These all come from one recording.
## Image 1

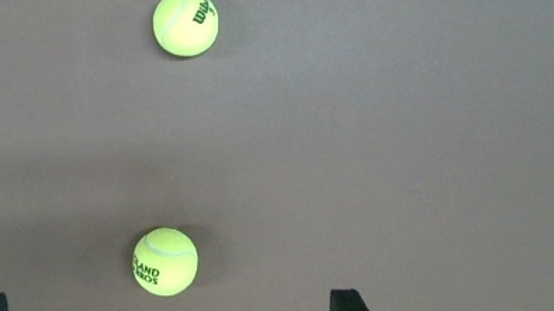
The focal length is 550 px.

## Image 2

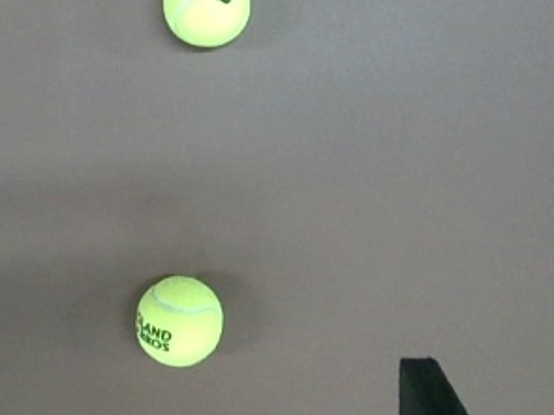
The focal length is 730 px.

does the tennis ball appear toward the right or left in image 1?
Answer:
Left.
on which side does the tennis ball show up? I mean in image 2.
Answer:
Left.
